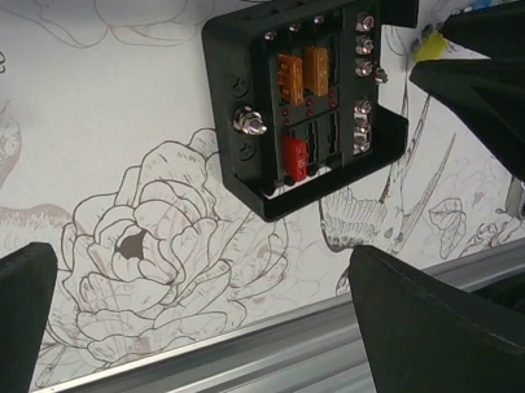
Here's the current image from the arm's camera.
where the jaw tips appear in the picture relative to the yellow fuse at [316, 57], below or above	Below.
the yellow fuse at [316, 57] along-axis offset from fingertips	8cm.
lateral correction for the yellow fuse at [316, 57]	Right.
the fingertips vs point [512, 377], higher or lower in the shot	Higher.
